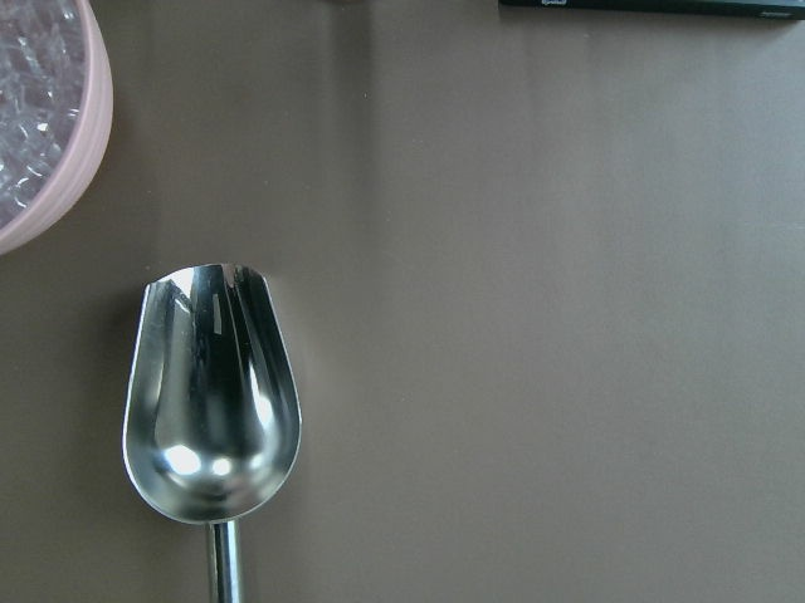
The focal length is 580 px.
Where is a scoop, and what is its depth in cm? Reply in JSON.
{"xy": [214, 420], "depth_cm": 33.3}
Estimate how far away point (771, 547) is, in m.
0.379
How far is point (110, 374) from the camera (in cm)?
35.4
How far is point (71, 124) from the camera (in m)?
0.297
